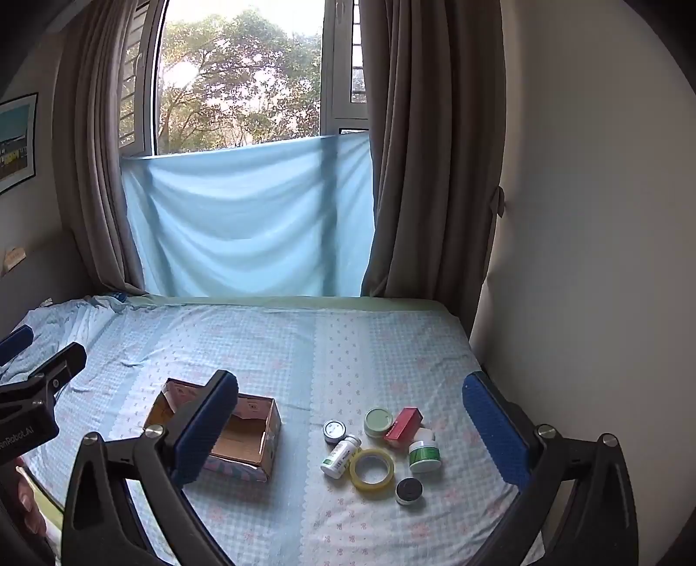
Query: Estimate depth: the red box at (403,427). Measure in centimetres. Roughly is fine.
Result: 55
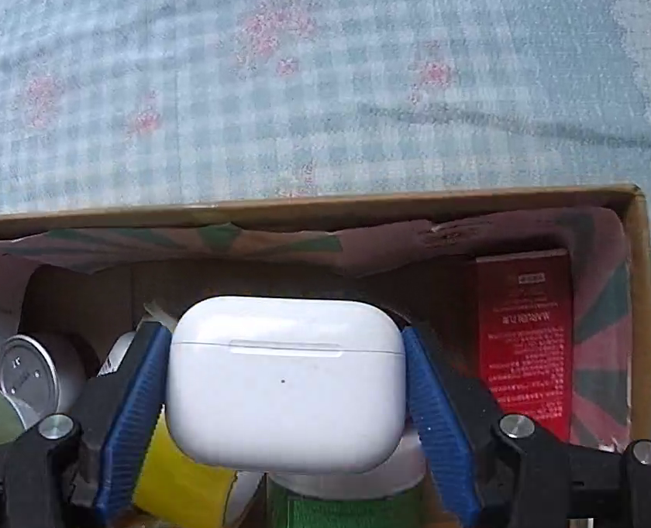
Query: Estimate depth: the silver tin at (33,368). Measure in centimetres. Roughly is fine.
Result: 21
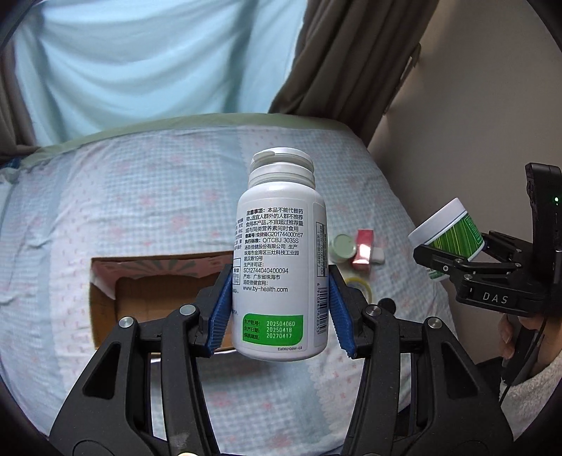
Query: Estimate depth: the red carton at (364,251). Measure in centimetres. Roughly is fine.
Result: 51
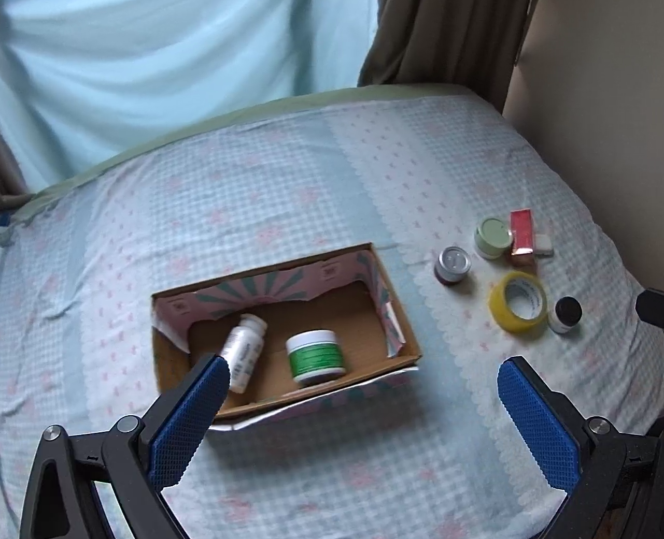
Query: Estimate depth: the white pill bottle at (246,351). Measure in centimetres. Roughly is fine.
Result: 40
